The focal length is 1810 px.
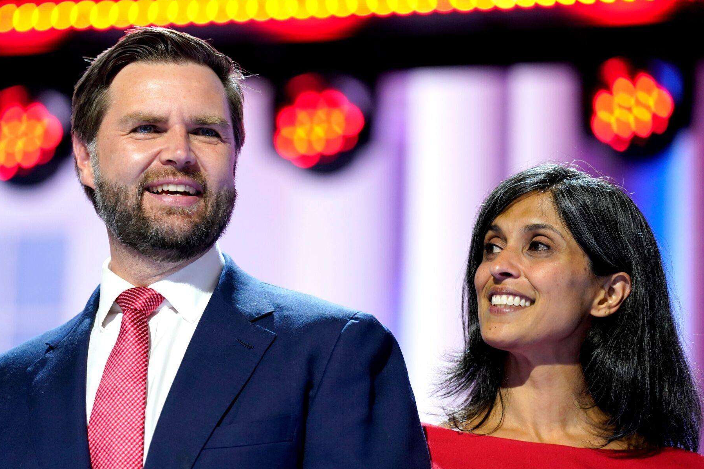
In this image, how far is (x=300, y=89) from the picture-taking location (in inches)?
252

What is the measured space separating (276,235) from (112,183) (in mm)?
2832

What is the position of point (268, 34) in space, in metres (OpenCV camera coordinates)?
(-0.29, -0.69, 6.24)

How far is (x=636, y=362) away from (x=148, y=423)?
52.4 inches

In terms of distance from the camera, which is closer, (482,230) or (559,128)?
(482,230)

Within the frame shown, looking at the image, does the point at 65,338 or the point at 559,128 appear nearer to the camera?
the point at 65,338

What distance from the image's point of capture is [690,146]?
5.92 meters

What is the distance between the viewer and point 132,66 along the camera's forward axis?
371 centimetres

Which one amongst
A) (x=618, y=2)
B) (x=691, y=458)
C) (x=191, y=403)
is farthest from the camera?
(x=618, y=2)

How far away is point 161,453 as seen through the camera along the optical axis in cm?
306

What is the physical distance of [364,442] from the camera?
3104 mm

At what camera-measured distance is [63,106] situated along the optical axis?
672cm

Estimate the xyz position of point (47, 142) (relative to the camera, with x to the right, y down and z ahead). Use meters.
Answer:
(-1.14, -0.34, 6.73)

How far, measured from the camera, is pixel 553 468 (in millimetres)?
3780

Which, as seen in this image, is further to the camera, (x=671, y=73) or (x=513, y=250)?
(x=671, y=73)

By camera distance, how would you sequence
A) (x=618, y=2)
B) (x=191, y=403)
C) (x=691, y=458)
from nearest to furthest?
(x=191, y=403) < (x=691, y=458) < (x=618, y=2)

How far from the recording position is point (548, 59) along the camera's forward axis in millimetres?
6173

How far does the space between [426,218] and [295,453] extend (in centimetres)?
307

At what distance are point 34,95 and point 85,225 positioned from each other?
1.78ft

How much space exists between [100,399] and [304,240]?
10.1 ft

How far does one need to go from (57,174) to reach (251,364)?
3.60 meters

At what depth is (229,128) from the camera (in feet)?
12.0

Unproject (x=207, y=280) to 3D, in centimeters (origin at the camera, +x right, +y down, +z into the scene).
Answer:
(-28, 9, 355)
